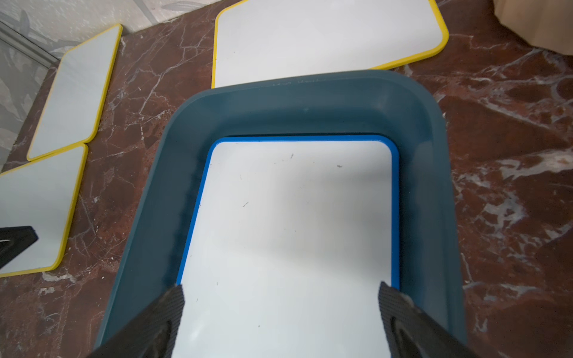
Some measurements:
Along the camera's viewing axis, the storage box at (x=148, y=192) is 20 centimeters out.
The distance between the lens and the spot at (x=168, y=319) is 8 centimeters.
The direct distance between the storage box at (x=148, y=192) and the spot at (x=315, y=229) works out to 17 centimeters.
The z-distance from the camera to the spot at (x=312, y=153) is 21 centimeters.
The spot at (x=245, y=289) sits 19 centimeters from the camera.
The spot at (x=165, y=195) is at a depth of 22 centimeters.
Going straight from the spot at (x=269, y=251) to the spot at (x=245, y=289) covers 4 centimeters.
